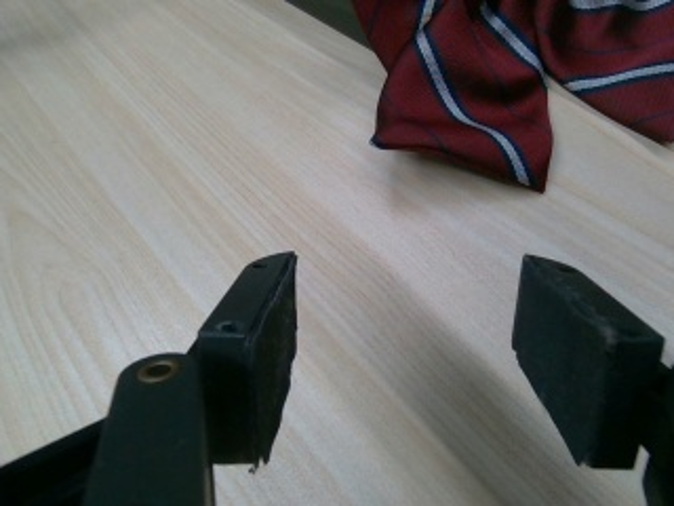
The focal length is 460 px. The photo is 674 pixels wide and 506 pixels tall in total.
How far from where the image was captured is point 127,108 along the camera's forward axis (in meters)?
0.22

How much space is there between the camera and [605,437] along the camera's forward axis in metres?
0.07

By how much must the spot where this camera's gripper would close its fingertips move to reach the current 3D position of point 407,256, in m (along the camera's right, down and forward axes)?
(0.009, -0.005, 0.044)

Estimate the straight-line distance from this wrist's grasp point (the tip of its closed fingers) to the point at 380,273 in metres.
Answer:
0.04

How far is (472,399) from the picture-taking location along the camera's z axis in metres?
0.13

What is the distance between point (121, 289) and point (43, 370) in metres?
0.04

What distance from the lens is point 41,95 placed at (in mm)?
237

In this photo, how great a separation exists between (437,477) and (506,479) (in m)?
0.02

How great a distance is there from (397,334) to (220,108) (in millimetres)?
128

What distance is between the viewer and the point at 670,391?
0.06m

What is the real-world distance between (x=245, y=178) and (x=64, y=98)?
118mm

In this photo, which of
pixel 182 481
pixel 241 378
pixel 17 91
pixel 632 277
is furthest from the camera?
pixel 17 91

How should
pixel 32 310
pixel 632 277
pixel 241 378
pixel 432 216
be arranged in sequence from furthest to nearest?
pixel 32 310 → pixel 432 216 → pixel 632 277 → pixel 241 378

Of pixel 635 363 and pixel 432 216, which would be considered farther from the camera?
pixel 432 216

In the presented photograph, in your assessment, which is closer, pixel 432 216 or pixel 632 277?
pixel 632 277

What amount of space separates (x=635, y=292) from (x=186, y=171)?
0.17m

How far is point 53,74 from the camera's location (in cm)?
24.1

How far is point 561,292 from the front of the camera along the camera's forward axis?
0.260 feet

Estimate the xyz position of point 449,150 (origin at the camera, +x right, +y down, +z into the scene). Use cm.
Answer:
(3.7, -3.3, 14.7)

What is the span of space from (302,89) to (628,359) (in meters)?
0.17

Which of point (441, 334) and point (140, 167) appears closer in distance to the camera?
point (441, 334)

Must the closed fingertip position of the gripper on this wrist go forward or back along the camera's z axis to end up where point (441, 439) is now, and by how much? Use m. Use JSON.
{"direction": "forward", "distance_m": 0.019}

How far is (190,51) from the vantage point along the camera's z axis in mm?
224

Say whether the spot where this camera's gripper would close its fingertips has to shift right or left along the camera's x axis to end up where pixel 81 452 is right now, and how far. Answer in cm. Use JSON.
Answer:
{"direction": "left", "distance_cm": 5.0}

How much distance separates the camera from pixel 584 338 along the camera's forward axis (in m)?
0.07

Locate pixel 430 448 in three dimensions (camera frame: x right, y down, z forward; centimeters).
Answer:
(2.7, 5.6, 13.1)

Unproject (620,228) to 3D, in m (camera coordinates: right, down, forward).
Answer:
(0.091, -0.008, 0.141)
